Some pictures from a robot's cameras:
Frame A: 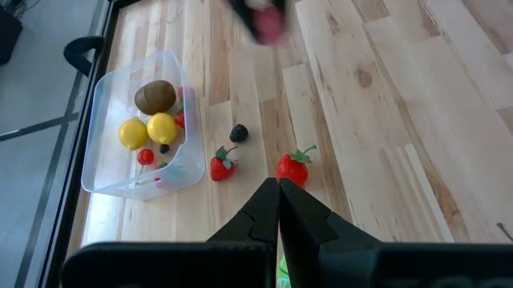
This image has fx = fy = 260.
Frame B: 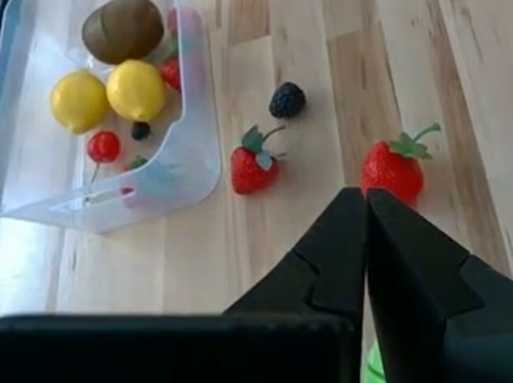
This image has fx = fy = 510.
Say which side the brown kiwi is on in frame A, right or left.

left

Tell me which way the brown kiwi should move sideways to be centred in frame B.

right

